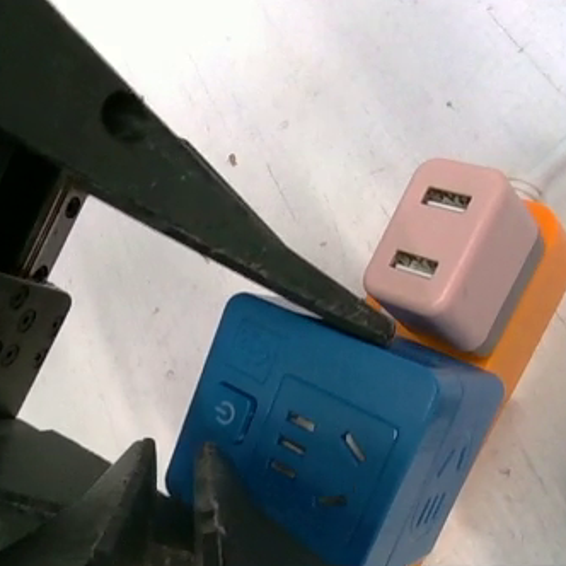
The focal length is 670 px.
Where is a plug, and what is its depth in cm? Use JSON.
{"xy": [352, 437], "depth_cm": 15.0}
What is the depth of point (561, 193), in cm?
22.2
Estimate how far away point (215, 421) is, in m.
0.172
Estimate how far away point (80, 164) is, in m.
0.113
